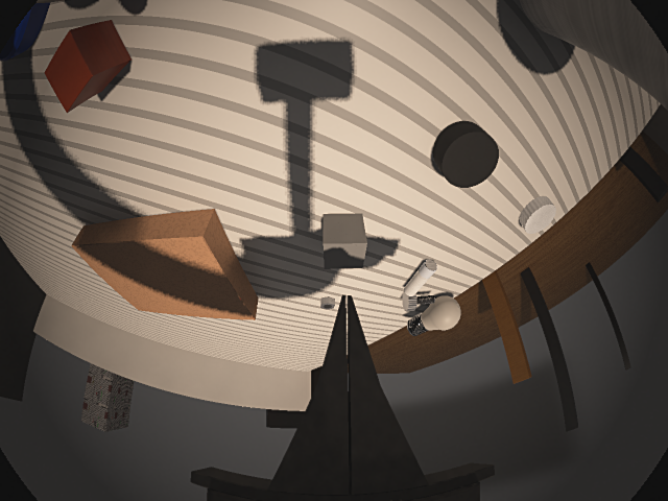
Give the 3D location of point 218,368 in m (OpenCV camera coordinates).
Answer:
(-0.303, 0.311, 0.532)

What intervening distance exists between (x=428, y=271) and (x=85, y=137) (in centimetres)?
31.6

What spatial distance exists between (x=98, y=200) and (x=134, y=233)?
0.195 ft

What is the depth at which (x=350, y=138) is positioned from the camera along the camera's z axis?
12.8cm

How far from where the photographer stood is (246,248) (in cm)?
20.2

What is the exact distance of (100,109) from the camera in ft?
0.276

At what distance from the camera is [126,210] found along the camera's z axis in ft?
0.506

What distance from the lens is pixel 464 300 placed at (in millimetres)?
2078

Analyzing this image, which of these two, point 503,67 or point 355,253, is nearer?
point 503,67

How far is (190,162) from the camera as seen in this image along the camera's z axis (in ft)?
0.430

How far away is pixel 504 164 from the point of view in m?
0.137

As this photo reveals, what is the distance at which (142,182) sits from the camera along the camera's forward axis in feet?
0.447

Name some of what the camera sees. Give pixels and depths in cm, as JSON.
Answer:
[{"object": "box", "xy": [170, 264], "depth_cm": 16.8}, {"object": "battery", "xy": [421, 278], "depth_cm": 22.6}, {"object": "cap", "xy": [466, 153], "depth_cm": 11.7}, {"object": "nut", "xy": [327, 301], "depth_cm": 26.9}, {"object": "cube", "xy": [343, 241], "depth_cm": 15.7}, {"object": "bulb", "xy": [436, 316], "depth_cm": 26.5}]

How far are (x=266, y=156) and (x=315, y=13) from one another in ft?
0.286

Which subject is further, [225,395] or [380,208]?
[225,395]

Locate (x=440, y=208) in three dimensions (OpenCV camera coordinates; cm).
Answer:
(8.2, -3.3, 17.1)

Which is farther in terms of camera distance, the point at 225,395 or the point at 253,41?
the point at 225,395

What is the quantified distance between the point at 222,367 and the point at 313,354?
27.2cm
